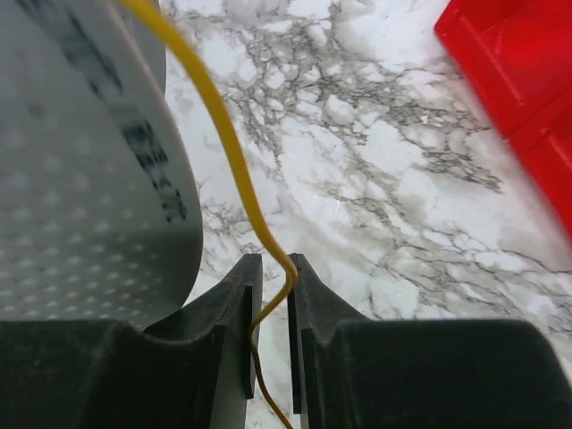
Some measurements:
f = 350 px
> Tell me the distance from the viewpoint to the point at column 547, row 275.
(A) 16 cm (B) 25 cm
B
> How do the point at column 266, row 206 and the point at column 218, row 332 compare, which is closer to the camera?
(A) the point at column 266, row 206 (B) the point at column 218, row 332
B
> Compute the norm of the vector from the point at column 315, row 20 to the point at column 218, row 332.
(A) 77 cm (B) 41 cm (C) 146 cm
B
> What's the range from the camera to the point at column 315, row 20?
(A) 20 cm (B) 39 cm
B
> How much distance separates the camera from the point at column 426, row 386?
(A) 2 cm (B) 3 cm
B
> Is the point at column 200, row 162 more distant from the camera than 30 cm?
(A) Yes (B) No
A
